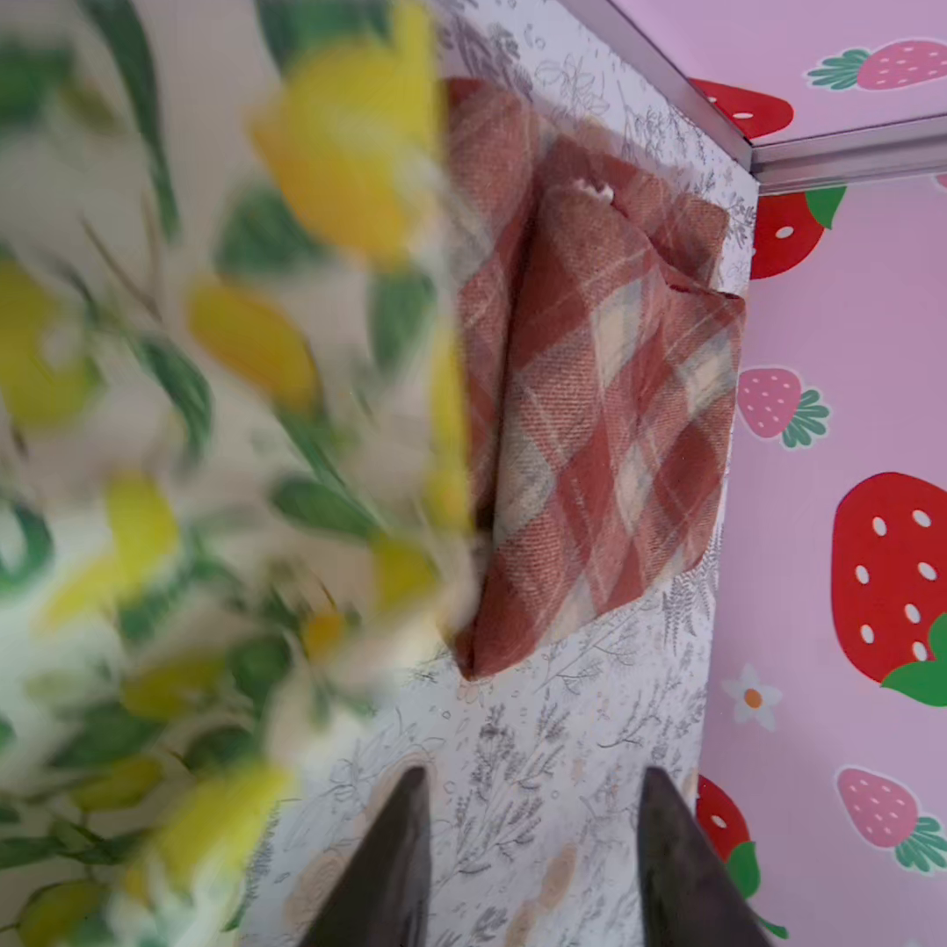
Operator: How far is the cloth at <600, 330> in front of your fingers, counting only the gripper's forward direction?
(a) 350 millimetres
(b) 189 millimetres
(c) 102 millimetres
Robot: (b) 189 millimetres
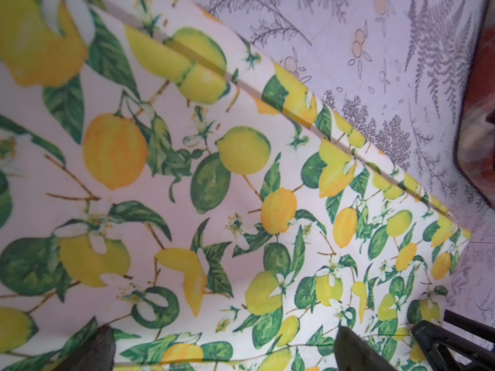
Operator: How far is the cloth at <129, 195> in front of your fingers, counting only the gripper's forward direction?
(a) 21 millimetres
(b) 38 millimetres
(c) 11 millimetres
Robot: (a) 21 millimetres
